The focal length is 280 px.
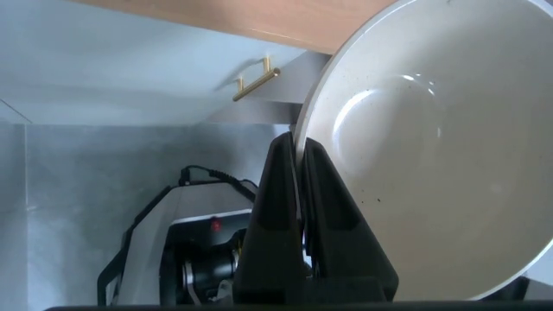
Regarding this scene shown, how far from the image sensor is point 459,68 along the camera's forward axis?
0.499 feet

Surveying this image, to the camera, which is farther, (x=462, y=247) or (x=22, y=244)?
(x=22, y=244)

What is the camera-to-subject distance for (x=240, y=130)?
1.036 metres

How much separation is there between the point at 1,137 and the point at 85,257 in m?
0.406

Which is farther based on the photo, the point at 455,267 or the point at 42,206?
the point at 42,206

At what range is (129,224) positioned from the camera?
0.870 m

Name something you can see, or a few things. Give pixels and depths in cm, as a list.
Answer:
- bowl (440, 155): 17.0 cm

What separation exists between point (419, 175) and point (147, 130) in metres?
0.862

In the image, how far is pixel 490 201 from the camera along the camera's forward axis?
6.07 inches

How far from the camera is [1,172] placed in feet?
1.980

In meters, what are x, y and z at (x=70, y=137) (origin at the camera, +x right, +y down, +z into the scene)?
(-0.570, -0.057, 0.771)

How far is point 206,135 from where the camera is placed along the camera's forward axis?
3.181ft

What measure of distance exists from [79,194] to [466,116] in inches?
36.59

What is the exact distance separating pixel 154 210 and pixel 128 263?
0.471 feet

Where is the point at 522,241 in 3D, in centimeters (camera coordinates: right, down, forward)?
(12.3, 4.2, 13.8)

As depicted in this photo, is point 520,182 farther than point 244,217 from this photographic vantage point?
No

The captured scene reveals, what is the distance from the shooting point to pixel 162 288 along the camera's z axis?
742mm

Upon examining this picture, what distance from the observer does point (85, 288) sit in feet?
2.721
